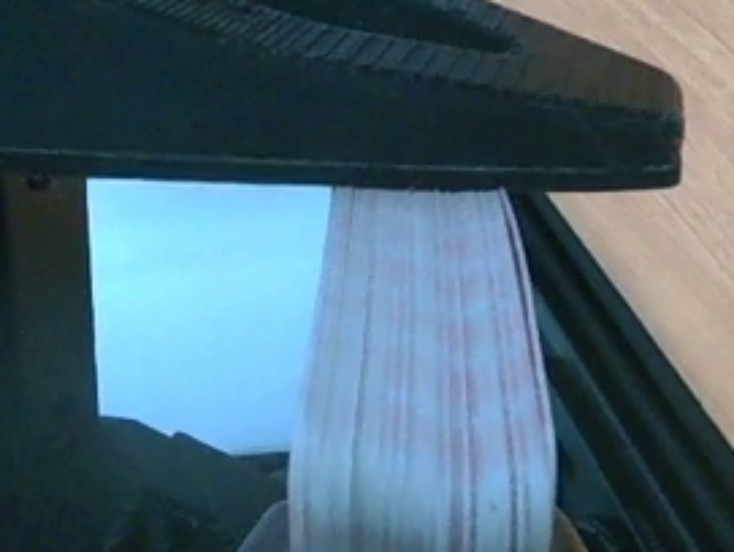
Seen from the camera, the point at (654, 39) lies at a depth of 0.340 m.
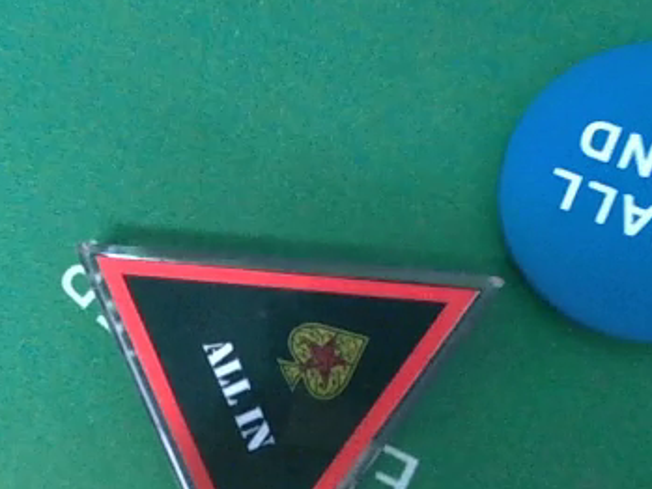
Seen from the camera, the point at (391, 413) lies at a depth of 0.117 m.
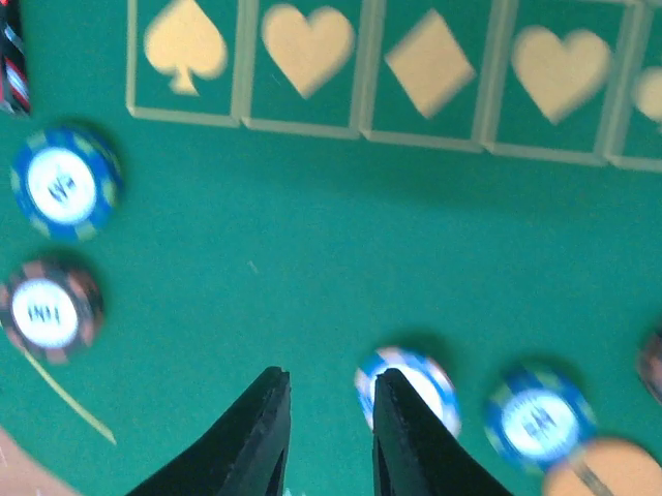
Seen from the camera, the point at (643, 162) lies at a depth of 0.146 m.
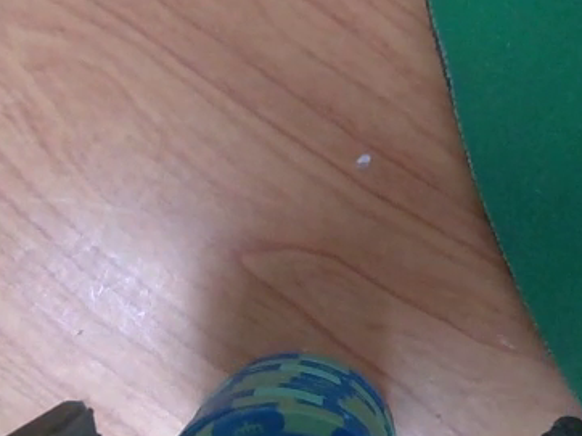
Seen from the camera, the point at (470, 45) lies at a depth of 0.111 m.
